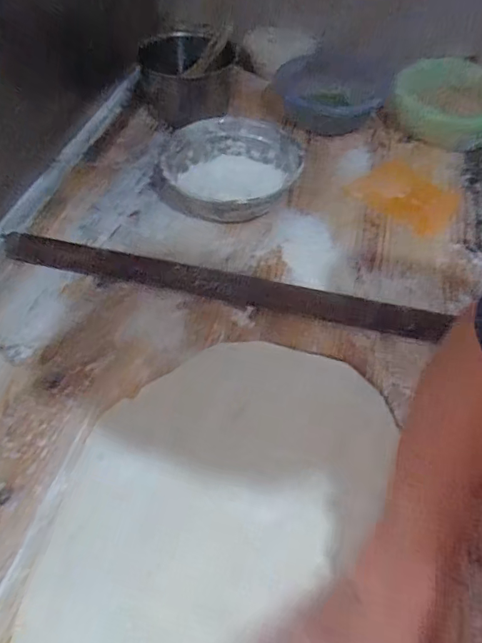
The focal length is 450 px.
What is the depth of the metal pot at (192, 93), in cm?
81.0
